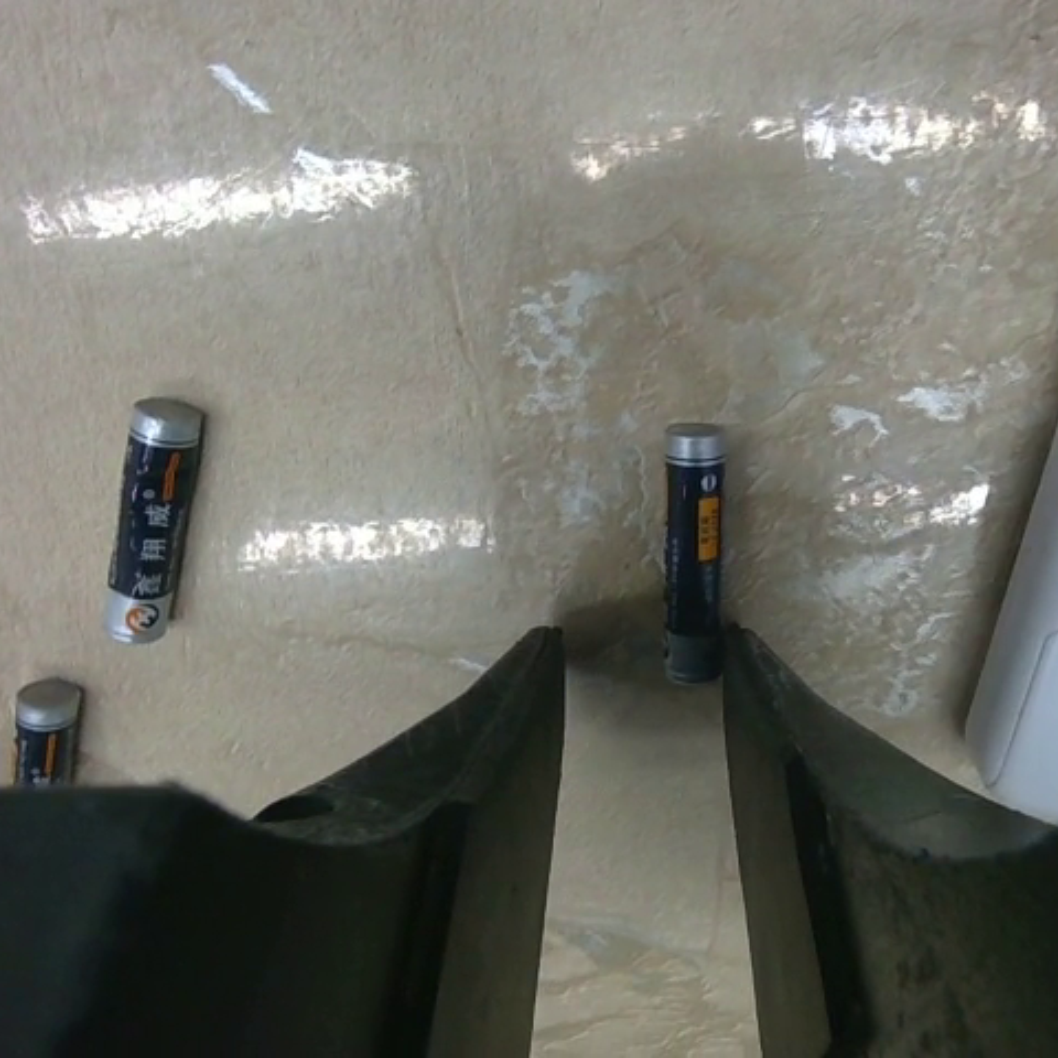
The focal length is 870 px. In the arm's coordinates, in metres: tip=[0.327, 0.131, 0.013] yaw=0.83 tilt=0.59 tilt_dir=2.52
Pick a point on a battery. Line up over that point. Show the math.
Battery: at (164, 430)
Where the gripper would land: (643, 640)
Error right in the picture: about -0.075 m
Error up in the picture: about 0.037 m
Picture right, in the arm's axes = (cos(yaw), sin(yaw)) = (cos(0.83), sin(0.83)) = (0.675, 0.738)
Picture up, in the arm's axes = (-sin(yaw), cos(yaw)) = (-0.738, 0.675)
Move = error right * picture right + error up * picture up = -0.075 * (0.675, 0.738) + 0.037 * (-0.738, 0.675) = (-0.078, -0.030) m
New position = tip + move = (0.327, 0.131) + (-0.078, -0.030) = (0.249, 0.101) m
Length of the move = sqrt((-0.078)^2 + (-0.030)^2) = 0.084 m
Lined up to begin with (within 0.02 m)? 0.084 >= 0.02, so no
